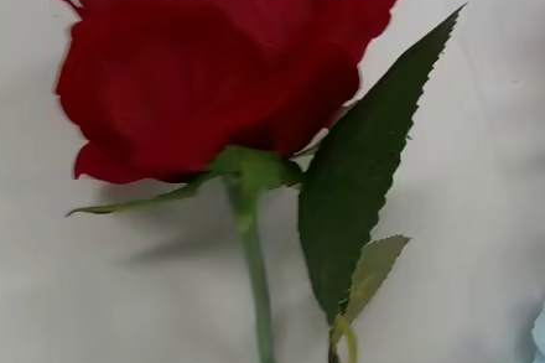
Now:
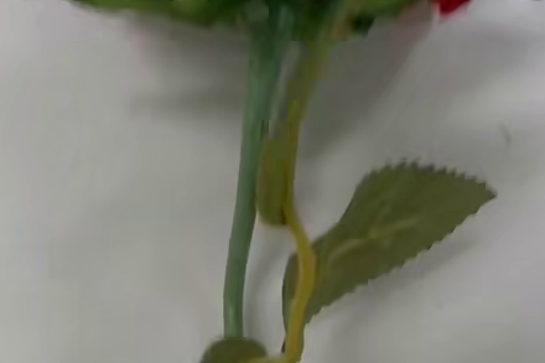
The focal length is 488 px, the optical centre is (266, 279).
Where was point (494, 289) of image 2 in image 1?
out of view
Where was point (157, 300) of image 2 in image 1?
out of view
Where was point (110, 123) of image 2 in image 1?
out of view
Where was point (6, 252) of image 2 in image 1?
out of view
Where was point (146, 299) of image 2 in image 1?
out of view
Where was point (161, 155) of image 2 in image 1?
out of view
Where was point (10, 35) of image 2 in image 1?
out of view
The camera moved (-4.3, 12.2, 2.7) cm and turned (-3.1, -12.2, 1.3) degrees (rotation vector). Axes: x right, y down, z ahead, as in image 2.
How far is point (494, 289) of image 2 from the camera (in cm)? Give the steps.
Match in image 1: out of view, so can't triangulate
Estimated depth ≈ 12.7 cm
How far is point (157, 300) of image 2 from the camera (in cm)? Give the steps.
Match in image 1: out of view, so can't triangulate
Estimated depth ≈ 12.2 cm
